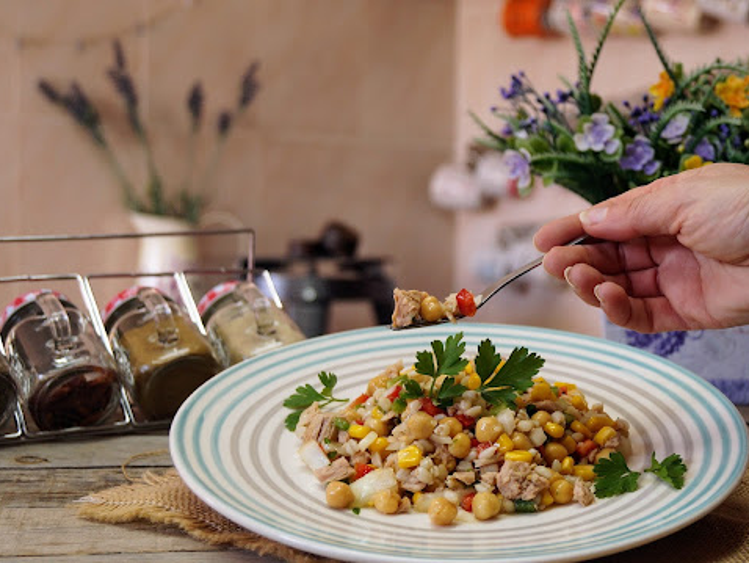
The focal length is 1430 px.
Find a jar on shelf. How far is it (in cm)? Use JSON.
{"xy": [60, 363], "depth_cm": 69.3}
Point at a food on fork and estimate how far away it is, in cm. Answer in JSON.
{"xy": [430, 308], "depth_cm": 67.7}
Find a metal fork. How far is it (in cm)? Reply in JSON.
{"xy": [494, 286], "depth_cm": 66.9}
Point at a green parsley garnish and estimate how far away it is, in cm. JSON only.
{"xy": [629, 477], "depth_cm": 60.9}
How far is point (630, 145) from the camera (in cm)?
76.2
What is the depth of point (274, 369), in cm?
69.9
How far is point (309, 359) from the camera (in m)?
0.718
